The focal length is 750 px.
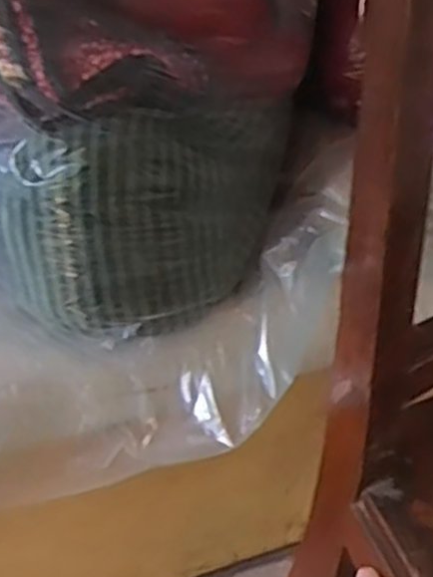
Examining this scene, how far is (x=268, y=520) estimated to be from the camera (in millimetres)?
938

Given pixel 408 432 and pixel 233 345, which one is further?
pixel 233 345

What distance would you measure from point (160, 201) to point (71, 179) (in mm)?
73

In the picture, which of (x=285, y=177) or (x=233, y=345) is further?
(x=285, y=177)

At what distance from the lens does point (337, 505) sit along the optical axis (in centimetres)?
58.9

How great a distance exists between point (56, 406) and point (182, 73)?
293 mm

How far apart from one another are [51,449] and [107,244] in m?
0.182

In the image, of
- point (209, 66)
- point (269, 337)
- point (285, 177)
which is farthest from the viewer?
point (285, 177)

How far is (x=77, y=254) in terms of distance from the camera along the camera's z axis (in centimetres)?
61.8

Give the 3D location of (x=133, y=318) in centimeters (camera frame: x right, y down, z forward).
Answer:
(-6.9, 2.4, 63.1)

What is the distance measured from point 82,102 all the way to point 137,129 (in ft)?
0.152

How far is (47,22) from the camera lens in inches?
21.21

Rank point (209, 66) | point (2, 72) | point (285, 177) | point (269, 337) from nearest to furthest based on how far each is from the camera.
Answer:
point (2, 72) < point (209, 66) < point (269, 337) < point (285, 177)

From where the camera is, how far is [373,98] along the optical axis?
0.384m

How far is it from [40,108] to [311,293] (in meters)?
0.283

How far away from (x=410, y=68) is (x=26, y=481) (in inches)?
18.42

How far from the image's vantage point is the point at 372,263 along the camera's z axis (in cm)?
43.9

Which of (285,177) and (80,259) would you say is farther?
(285,177)

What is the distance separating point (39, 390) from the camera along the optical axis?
2.064 ft

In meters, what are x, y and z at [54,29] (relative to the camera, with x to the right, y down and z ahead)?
(-0.120, -0.192, 0.541)

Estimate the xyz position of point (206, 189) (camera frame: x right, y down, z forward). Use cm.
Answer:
(-0.9, -8.5, 63.9)

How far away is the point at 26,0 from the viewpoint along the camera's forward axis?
53.0cm

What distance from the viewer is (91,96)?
0.568 metres
